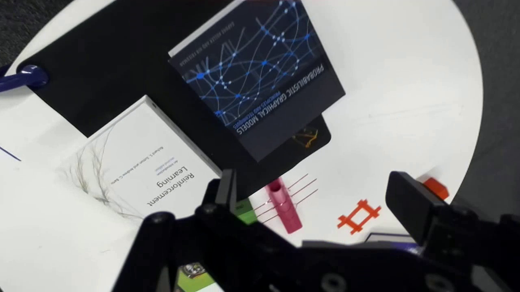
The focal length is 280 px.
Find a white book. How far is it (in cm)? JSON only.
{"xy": [150, 162], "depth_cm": 46.7}
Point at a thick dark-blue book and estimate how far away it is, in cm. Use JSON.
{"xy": [260, 77], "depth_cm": 44.4}
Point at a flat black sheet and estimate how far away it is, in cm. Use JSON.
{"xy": [113, 56], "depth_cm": 41.4}
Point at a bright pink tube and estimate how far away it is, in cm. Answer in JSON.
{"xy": [284, 205], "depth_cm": 63.6}
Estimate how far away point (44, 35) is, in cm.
37.9
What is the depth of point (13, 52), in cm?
96.4
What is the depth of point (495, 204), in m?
2.227
